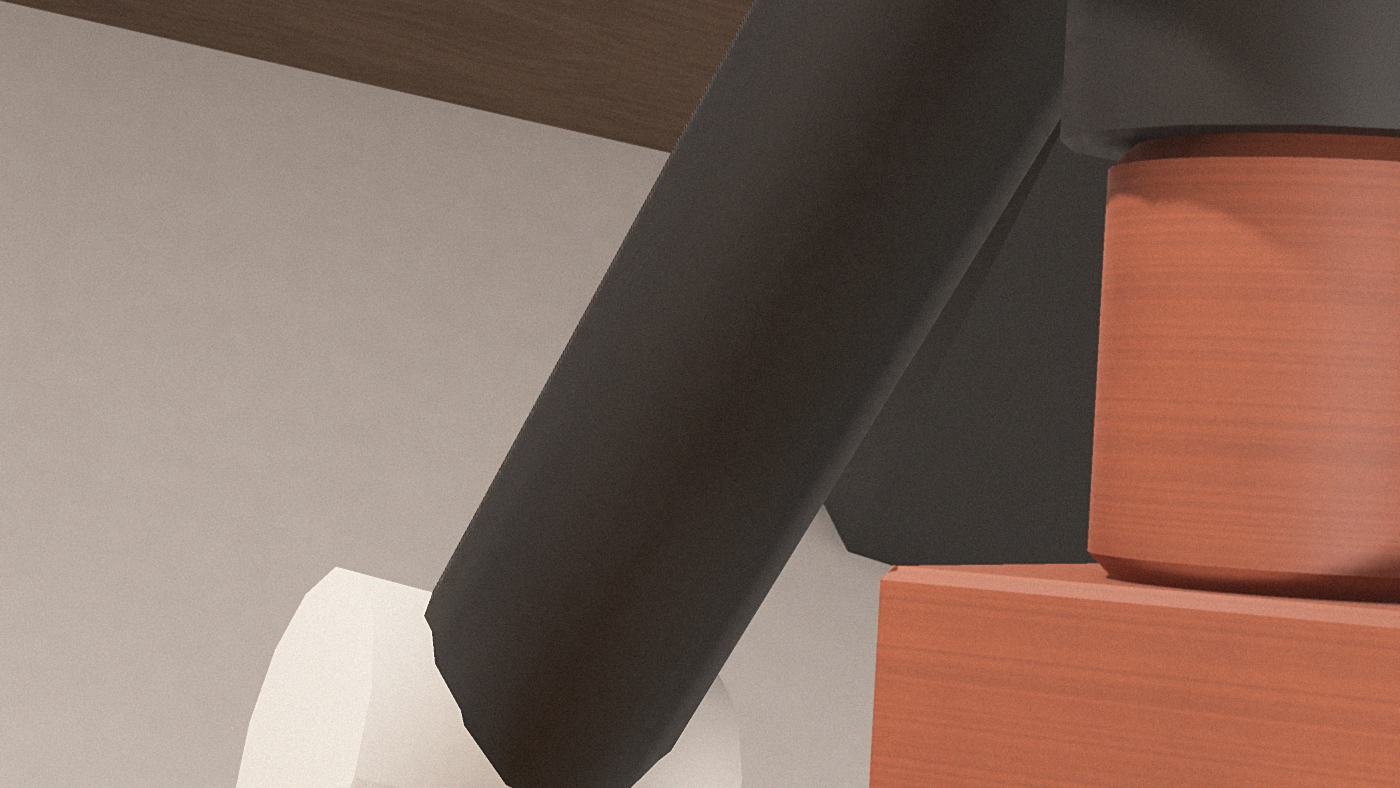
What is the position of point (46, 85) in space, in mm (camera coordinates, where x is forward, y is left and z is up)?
(3386, 764, 361)

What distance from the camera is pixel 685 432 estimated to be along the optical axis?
0.573 metres

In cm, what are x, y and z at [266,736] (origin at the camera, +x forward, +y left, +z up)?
(66.2, 9.9, -7.8)

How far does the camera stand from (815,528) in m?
3.182

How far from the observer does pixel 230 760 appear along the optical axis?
2.224 meters

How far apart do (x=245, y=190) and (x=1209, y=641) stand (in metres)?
3.106

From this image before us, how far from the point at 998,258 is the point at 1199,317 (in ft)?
8.942

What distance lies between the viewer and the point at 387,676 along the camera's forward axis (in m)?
0.610

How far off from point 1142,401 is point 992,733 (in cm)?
4.2

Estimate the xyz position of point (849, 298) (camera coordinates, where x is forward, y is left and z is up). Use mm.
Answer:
(557, -29, 18)

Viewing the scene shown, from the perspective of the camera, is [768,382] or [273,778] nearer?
[768,382]

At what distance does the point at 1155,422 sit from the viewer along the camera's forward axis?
33.1 cm

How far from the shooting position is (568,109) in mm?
4134

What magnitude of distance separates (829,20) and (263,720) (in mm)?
231

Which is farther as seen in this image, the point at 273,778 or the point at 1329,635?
the point at 273,778

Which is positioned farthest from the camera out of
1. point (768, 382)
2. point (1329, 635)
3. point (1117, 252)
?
point (768, 382)

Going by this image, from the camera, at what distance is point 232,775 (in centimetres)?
220.6

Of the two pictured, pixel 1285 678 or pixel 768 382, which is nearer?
pixel 1285 678

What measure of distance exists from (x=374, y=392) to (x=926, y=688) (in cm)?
267.3

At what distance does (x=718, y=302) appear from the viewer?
0.561 metres

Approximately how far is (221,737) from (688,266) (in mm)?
1750

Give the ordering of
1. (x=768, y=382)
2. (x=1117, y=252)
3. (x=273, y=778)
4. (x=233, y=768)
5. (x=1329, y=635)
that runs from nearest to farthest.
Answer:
(x=1329, y=635) → (x=1117, y=252) → (x=768, y=382) → (x=273, y=778) → (x=233, y=768)

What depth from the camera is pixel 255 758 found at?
2.180 ft
